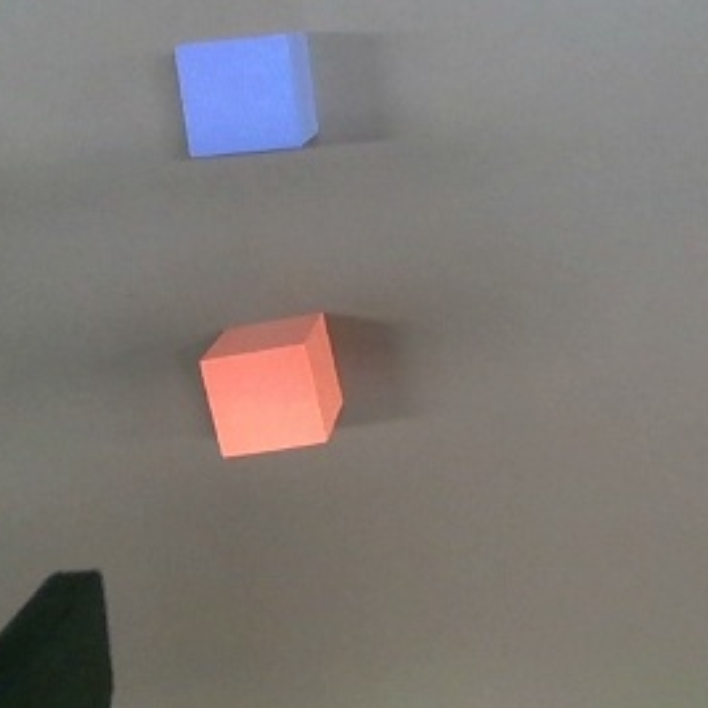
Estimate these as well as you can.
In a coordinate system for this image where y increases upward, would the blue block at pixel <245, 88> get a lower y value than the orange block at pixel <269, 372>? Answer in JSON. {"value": "no"}
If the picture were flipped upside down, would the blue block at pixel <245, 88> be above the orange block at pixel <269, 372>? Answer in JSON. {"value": "no"}
